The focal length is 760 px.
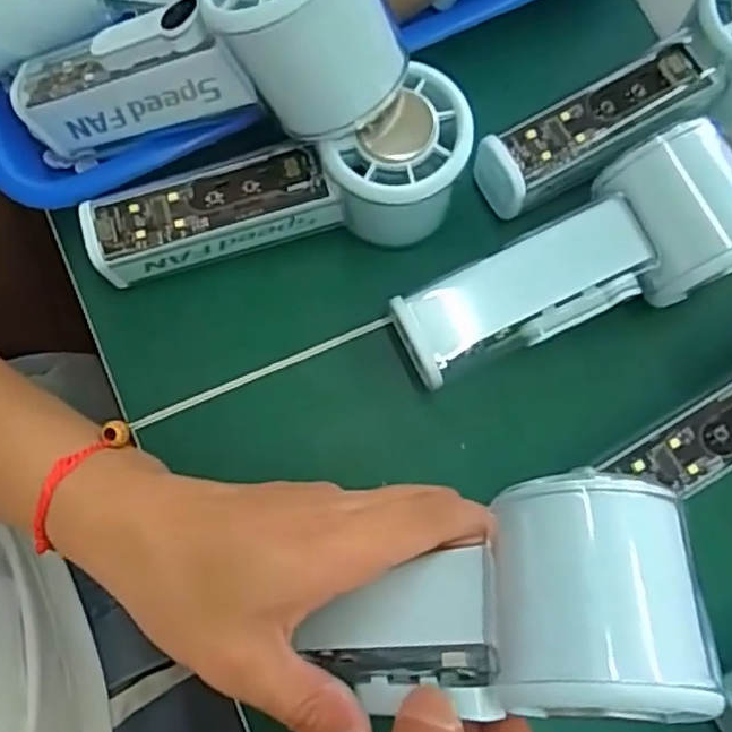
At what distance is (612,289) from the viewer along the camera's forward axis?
0.986 ft

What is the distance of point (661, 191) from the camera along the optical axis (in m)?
0.297

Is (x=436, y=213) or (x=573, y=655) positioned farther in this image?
(x=436, y=213)

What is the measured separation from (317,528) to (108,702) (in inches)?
7.70

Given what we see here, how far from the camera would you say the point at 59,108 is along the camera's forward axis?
0.294 m

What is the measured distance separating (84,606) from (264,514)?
0.181 metres

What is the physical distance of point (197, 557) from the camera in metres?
0.236

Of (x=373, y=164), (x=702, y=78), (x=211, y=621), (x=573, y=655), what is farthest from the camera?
(x=702, y=78)

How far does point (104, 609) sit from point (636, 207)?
1.017 ft

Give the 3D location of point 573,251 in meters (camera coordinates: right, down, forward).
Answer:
(0.082, -0.045, 0.303)

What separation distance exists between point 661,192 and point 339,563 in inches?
7.39

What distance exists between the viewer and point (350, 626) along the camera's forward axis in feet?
0.801

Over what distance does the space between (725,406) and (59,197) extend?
0.894 ft

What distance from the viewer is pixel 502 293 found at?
0.300 meters

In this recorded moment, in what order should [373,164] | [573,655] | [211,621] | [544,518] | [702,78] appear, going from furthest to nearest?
[702,78]
[373,164]
[211,621]
[544,518]
[573,655]

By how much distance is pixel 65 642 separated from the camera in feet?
1.157

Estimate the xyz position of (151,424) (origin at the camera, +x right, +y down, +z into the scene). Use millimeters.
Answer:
(-90, 25, 312)

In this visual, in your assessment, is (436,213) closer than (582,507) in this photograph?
No

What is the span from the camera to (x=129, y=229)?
295 mm

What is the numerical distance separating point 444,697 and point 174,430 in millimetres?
156

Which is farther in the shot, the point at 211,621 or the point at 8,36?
the point at 8,36

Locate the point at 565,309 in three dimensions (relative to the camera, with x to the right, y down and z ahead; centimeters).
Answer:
(7.8, -2.2, 30.2)

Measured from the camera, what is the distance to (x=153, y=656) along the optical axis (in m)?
0.376
